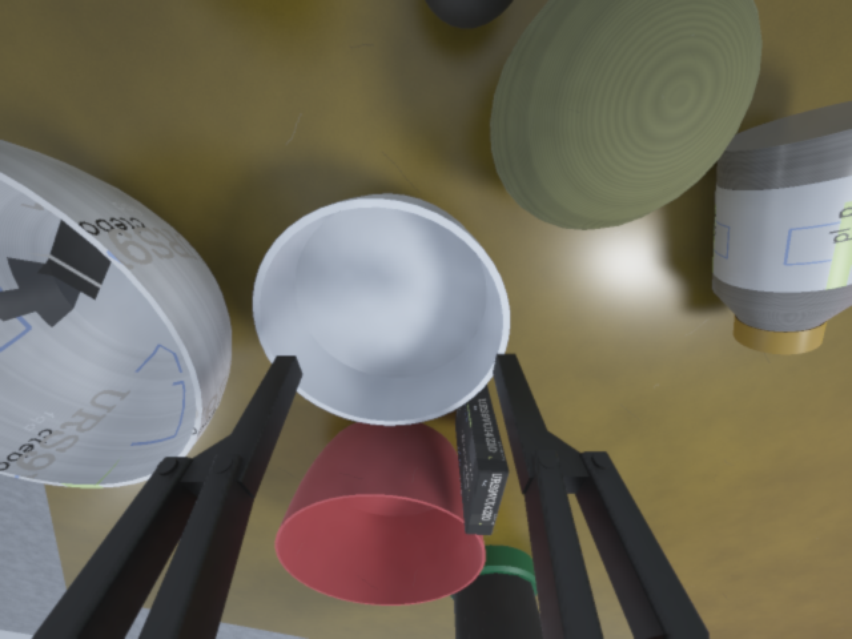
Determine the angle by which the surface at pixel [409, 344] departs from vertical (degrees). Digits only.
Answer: 90
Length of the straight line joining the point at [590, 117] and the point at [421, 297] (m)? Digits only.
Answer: 0.110
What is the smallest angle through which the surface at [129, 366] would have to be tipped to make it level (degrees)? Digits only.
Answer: 47
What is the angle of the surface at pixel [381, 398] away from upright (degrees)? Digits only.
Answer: 3
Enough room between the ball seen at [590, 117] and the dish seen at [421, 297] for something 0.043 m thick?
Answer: no
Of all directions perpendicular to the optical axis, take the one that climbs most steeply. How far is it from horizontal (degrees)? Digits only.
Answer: 28
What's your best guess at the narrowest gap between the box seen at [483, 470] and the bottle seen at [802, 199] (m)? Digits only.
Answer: 0.123
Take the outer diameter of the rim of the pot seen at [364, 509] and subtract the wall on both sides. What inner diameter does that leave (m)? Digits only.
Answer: 0.123
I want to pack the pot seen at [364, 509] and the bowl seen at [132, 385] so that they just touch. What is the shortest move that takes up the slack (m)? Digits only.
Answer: 0.063
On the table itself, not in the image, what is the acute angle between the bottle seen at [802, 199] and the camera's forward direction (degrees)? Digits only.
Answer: 23
